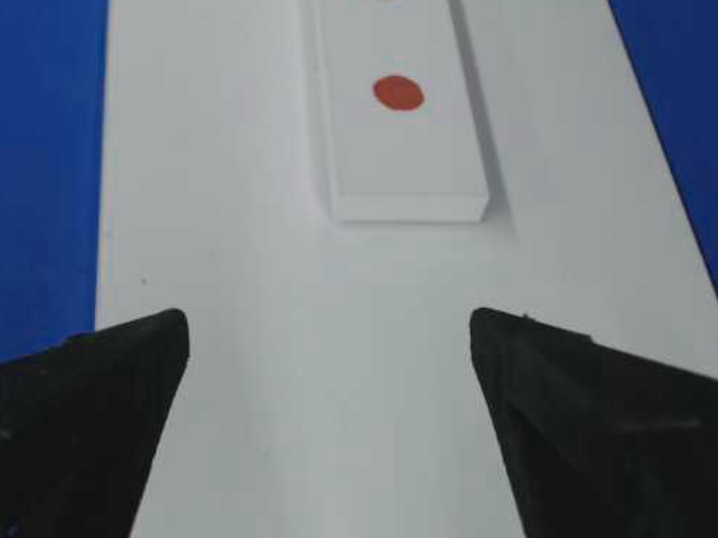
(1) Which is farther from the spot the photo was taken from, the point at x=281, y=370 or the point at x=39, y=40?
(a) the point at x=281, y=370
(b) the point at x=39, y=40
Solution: b
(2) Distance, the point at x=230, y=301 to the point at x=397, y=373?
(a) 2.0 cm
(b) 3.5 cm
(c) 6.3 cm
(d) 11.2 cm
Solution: c
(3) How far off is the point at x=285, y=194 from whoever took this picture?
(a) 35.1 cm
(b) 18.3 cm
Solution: a
